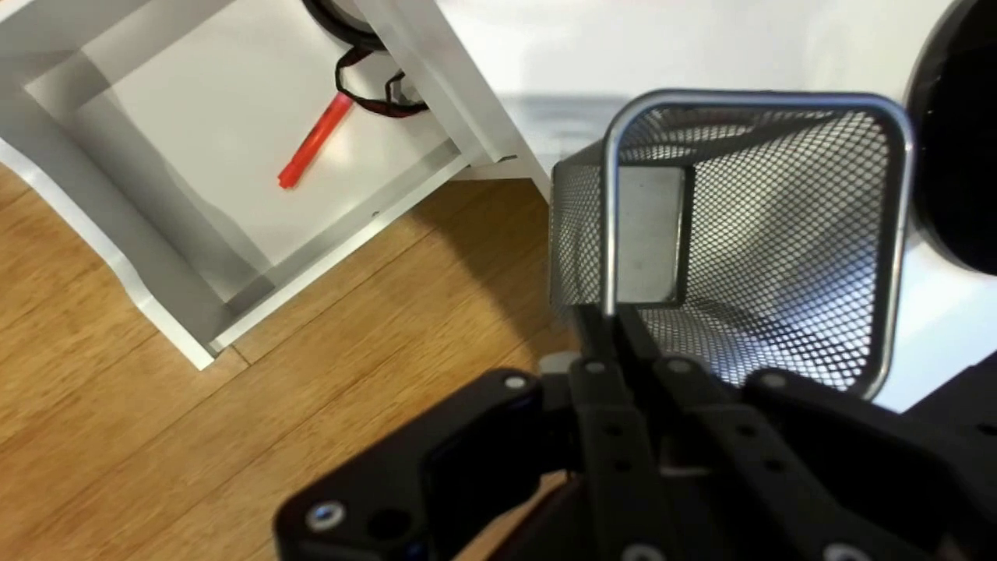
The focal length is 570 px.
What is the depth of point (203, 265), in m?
0.627
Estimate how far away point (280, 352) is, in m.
0.999
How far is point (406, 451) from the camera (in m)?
0.099
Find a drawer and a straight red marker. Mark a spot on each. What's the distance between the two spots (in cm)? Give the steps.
Drawer: pixel (167, 92), depth ≈ 59.1 cm
Straight red marker: pixel (289, 178), depth ≈ 62.6 cm
Offset in the image plane ≈ 13.9 cm
Depth offset = 62.6 - 59.1 = 3.5 cm
Total distance = √(offset in the image plane² + depth offset²) = √(13.9² + 3.5²) = 14.3 cm
